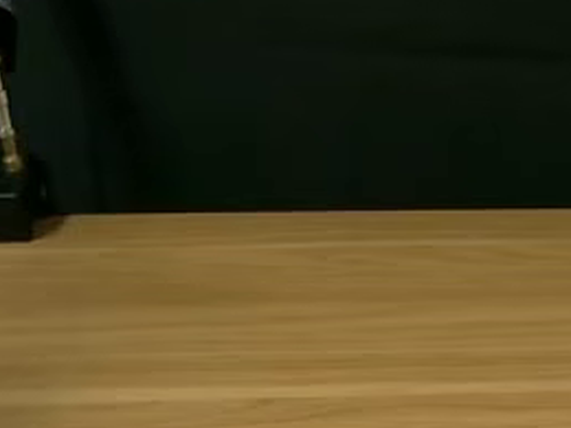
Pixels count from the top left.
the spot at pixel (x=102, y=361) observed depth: 0.456 meters
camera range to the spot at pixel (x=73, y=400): 0.422 meters
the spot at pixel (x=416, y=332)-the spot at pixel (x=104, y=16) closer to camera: the spot at pixel (x=416, y=332)
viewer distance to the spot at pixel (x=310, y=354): 0.449 meters
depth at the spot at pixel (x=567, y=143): 0.679 meters
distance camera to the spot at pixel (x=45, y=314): 0.505 meters
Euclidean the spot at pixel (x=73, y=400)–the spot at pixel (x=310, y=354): 0.121 meters
